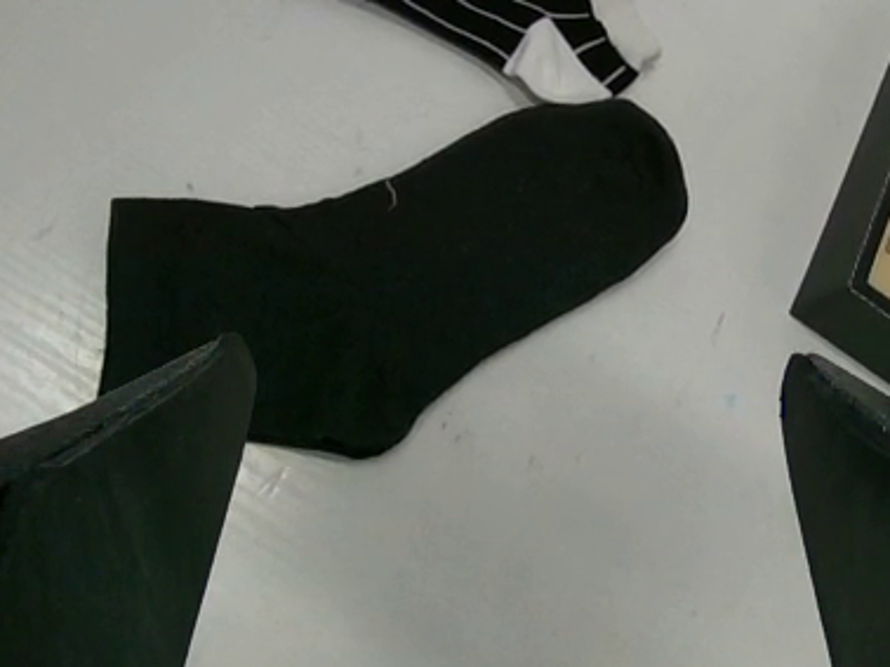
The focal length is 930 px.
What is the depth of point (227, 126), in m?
0.364
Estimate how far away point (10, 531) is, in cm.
8.4
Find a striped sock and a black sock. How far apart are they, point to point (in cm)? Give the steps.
Striped sock: at (533, 1), depth ≈ 42.8 cm
Black sock: at (370, 295), depth ≈ 35.6 cm
Difference across the image ≈ 14.7 cm
Depth difference = 42.8 − 35.6 = 7.2 cm
Straight-line distance = √(difference across the image² + depth difference²) = √(14.7² + 7.2²) = 16.4 cm
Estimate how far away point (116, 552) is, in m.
0.104
